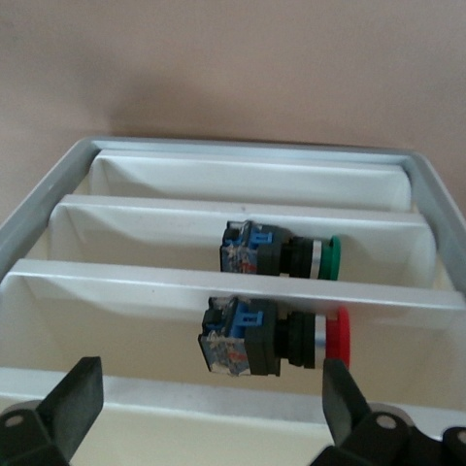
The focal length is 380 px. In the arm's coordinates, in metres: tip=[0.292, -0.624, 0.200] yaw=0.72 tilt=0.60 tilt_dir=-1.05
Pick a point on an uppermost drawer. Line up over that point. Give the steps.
Uppermost drawer: pixel (215, 412)
Where the gripper would land: (212, 379)
Error right in the picture ≈ 0.003 m
Error up in the picture ≈ -0.001 m
Picture right, in the arm's axes = (cos(yaw), sin(yaw)) = (cos(0.72), sin(0.72)) = (0.752, 0.659)
Picture up, in the arm's axes = (-sin(yaw), cos(yaw)) = (-0.659, 0.752)
Move = error right × picture right + error up × picture up = 0.003 × (0.752, 0.659) + (-0.001) × (-0.659, 0.752) = (0.003, 0.001) m
Target = tip + move = (0.292, -0.624) + (0.003, 0.001) = (0.295, -0.623) m
Length of the move = √(0.003² + 0.001²) = 0.003 m
Already lined up (within 0.02 m)? 0.003 < 0.02, so yes
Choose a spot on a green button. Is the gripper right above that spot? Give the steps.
Green button: pixel (277, 254)
Where the gripper would land: (212, 379)
Error right in the picture ≈ 0.025 m
Error up in the picture ≈ -0.010 m, after correcting for the viewing angle (in raw pixels, the point is above the landing spot)
Picture right, in the arm's axes = (cos(yaw), sin(yaw)) = (cos(0.72), sin(0.72)) = (0.752, 0.659)
Picture up, in the arm's axes = (-sin(yaw), cos(yaw)) = (-0.659, 0.752)
Move = error right × picture right + error up × picture up = 0.025 × (0.752, 0.659) + (-0.010) × (-0.659, 0.752) = (0.025, 0.009) m
Target = tip + move = (0.292, -0.624) + (0.025, 0.009) = (0.317, -0.615) m
Length of the move = √(0.025² + 0.009²) = 0.027 m
Lined up (within 0.02 m)? 0.027 ≥ 0.02, so no
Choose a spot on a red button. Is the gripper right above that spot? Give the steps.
Red button: pixel (273, 335)
Where the gripper would land: (212, 379)
Error right in the picture ≈ 0.025 m
Error up in the picture ≈ -0.009 m, after correcting for the viewing angle (in raw pixels, the point is above the landing spot)
Picture right, in the arm's axes = (cos(yaw), sin(yaw)) = (cos(0.72), sin(0.72)) = (0.752, 0.659)
Picture up, in the arm's axes = (-sin(yaw), cos(yaw)) = (-0.659, 0.752)
Move = error right × picture right + error up × picture up = 0.025 × (0.752, 0.659) + (-0.009) × (-0.659, 0.752) = (0.025, 0.010) m
Target = tip + move = (0.292, -0.624) + (0.025, 0.010) = (0.317, -0.614) m
Length of the move = √(0.025² + 0.010²) = 0.027 m
Lined up (within 0.02 m)? 0.027 ≥ 0.02, so no
